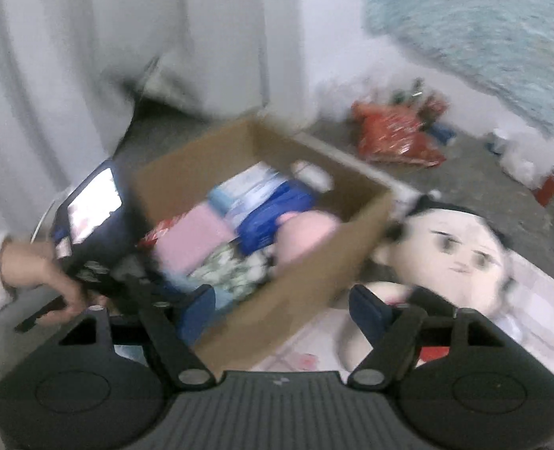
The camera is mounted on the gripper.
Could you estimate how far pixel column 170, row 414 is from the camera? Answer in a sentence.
The depth is 5 cm.

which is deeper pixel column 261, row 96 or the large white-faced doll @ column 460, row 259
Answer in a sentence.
The more distant is pixel column 261, row 96.

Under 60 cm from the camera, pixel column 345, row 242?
Yes

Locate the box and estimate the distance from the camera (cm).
column 317, row 279, 30 cm

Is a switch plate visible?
No

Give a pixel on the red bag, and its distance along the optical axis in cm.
column 392, row 136, 116 cm

